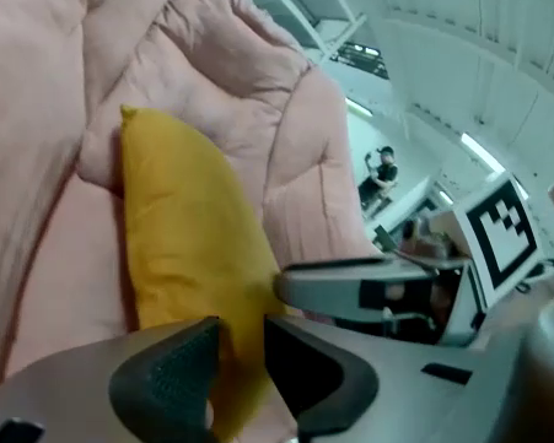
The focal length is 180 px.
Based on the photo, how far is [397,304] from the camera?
10.2 cm

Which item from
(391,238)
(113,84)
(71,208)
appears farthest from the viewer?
(391,238)

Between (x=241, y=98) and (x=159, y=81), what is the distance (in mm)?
190

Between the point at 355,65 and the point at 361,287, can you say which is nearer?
the point at 361,287

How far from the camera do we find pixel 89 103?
0.463ft

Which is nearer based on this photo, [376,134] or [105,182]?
[105,182]

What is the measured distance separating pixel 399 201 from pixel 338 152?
14.952ft

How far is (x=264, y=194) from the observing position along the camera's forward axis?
16.59 inches

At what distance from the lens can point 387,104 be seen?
12.619ft

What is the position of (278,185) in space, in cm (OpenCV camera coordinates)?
(0.4, -8.1, 42.3)

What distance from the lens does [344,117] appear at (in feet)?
1.48

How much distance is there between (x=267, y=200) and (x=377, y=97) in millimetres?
5227

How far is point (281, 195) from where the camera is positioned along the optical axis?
1.342 feet

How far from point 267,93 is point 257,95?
2.4 centimetres

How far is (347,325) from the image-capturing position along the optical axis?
13.3 cm

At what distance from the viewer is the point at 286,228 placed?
0.36 m

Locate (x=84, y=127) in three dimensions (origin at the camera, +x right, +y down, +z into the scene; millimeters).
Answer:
(-241, -127, 146)
